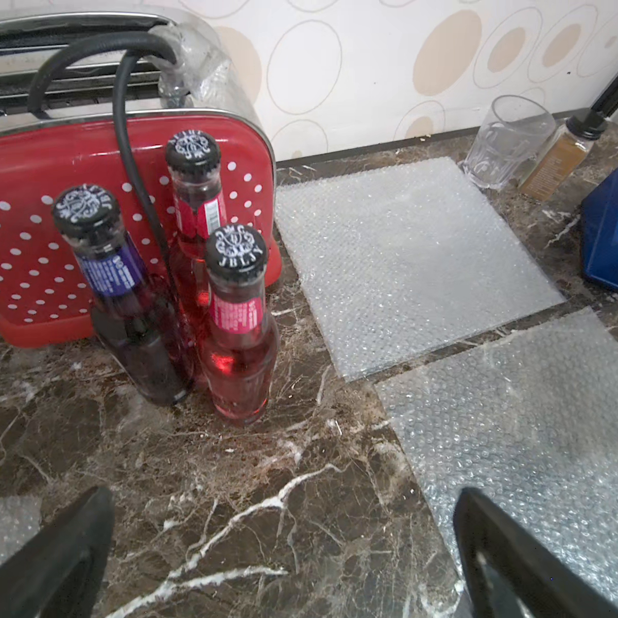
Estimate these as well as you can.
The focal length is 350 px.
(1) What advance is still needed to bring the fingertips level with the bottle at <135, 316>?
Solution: 12.1 cm
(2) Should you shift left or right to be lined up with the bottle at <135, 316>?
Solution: left
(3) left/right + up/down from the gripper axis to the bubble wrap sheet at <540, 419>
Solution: right: 26.2 cm, down: 16.5 cm
